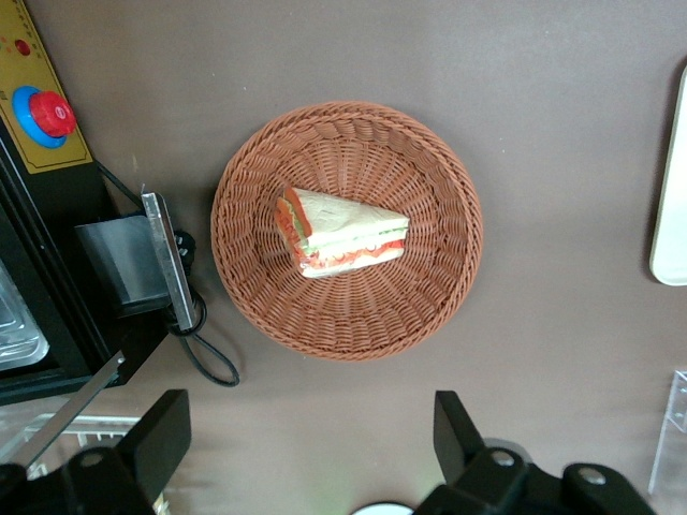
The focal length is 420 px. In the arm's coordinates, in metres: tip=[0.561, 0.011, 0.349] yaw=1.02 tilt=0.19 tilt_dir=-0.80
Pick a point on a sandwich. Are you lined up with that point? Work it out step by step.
Sandwich: pixel (344, 233)
Where the gripper would land: (343, 229)
Offset right in the picture ~ 0.001 m
Offset up in the picture ~ -0.003 m
Picture right, in the arm's axes = (cos(yaw), sin(yaw)) = (cos(1.02), sin(1.02)) = (0.523, 0.852)
Picture up, in the arm's axes = (-sin(yaw), cos(yaw)) = (-0.852, 0.523)
Move = offset right * picture right + offset up * picture up = 0.001 * (0.523, 0.852) + (-0.003) * (-0.852, 0.523) = (0.003, -0.001) m
Goal = tip + move = (0.561, 0.011) + (0.003, -0.001) = (0.564, 0.010) m
Distance to move = sqrt(0.003**2 + (-0.001)**2) = 0.003 m
Lined up (within 0.02 m)? 0.003 < 0.02, so yes
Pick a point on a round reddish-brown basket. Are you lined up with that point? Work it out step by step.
Round reddish-brown basket: pixel (258, 290)
Where the gripper would land: (343, 229)
Offset right in the picture ~ -0.108 m
Offset up in the picture ~ -0.097 m
Picture right, in the arm's axes = (cos(yaw), sin(yaw)) = (cos(1.02), sin(1.02)) = (0.523, 0.852)
Picture up, in the arm's axes = (-sin(yaw), cos(yaw)) = (-0.852, 0.523)
Move = offset right * picture right + offset up * picture up = -0.108 * (0.523, 0.852) + (-0.097) * (-0.852, 0.523) = (0.026, -0.143) m
Goal = tip + move = (0.561, 0.011) + (0.026, -0.143) = (0.587, -0.132) m
Distance to move = sqrt(0.026**2 + (-0.143)**2) = 0.145 m
Lined up (within 0.02 m)? 0.145 >= 0.02, so no
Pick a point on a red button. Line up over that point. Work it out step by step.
Red button: pixel (41, 113)
Where the gripper would land: (343, 229)
Offset right in the picture ~ -0.280 m
Offset up in the picture ~ 0.107 m
Picture right, in the arm's axes = (cos(yaw), sin(yaw)) = (cos(1.02), sin(1.02)) = (0.523, 0.852)
Picture up, in the arm's axes = (-sin(yaw), cos(yaw)) = (-0.852, 0.523)
Move = offset right * picture right + offset up * picture up = -0.280 * (0.523, 0.852) + 0.107 * (-0.852, 0.523) = (-0.238, -0.183) m
Goal = tip + move = (0.561, 0.011) + (-0.238, -0.183) = (0.323, -0.172) m
Distance to move = sqrt((-0.238)**2 + (-0.183)**2) = 0.300 m
Lined up before moving (within 0.02 m)? 0.300 >= 0.02, so no
